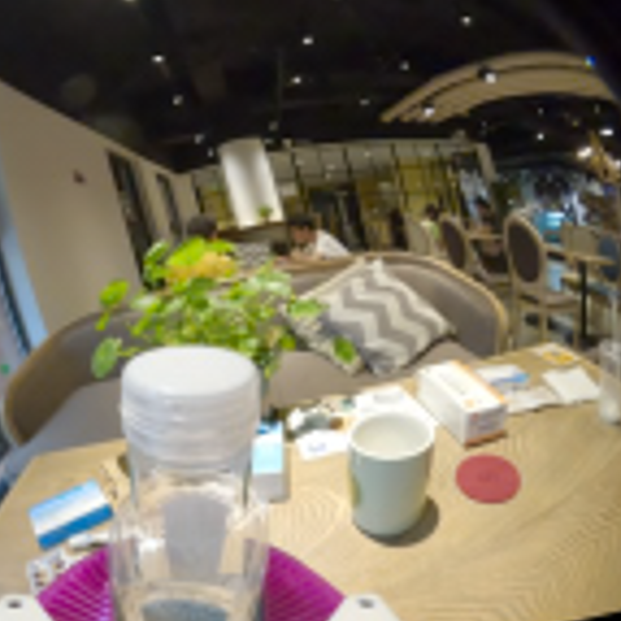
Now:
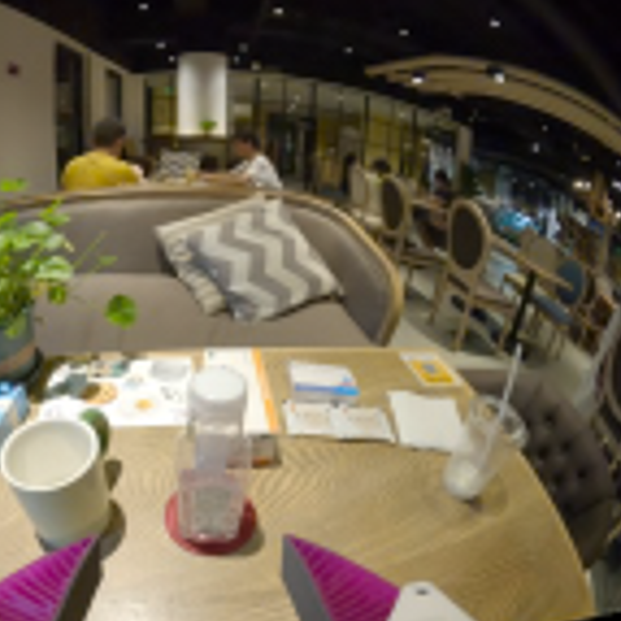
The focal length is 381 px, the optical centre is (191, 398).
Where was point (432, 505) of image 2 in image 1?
[600, 433]
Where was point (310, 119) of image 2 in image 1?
[347, 185]
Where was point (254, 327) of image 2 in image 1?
[397, 374]
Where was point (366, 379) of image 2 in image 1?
[526, 369]
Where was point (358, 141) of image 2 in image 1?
[396, 193]
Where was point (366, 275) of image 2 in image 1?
[471, 307]
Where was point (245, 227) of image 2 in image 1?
[361, 290]
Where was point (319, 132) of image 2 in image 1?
[360, 195]
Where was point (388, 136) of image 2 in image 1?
[422, 179]
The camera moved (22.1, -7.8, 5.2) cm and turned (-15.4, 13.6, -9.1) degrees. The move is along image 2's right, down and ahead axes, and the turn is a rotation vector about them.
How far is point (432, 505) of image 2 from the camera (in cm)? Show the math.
In image 1: (600, 433)
Lens distortion: too large to triangulate
Estimated depth ≈ 35.5 cm
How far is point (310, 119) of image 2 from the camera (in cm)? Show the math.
In image 1: (347, 185)
Lens distortion: too large to triangulate
Estimated depth ≈ 453.3 cm
